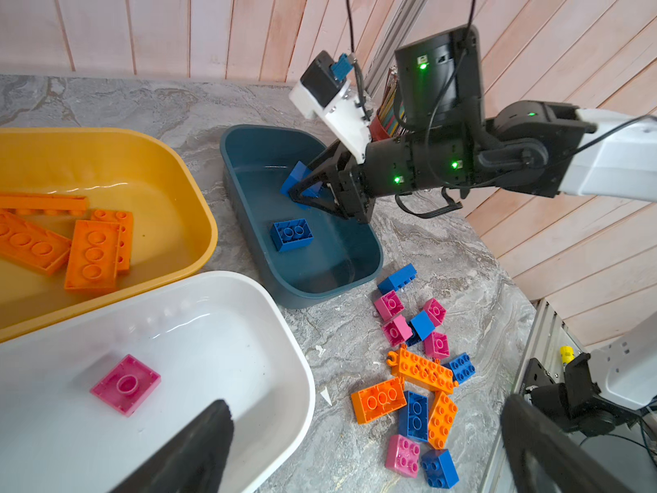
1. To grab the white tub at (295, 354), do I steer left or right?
left
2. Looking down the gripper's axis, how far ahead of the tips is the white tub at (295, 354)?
approx. 13.4 cm
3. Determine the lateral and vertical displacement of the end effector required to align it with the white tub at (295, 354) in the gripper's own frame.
left by 6.3 cm, down by 10.9 cm
